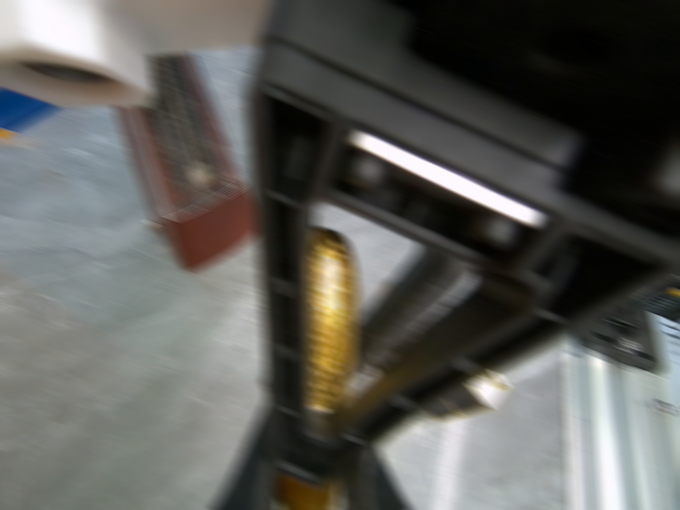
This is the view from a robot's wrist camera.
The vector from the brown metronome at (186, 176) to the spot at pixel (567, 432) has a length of 381 millimetres.
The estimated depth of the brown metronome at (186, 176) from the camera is 229 millimetres.
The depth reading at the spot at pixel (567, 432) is 266 millimetres.
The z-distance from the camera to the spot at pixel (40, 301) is 242 millimetres.
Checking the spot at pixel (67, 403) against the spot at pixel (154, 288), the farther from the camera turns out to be the spot at pixel (154, 288).
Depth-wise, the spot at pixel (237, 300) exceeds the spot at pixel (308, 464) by 206 millimetres.
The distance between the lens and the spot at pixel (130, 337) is 240 millimetres.
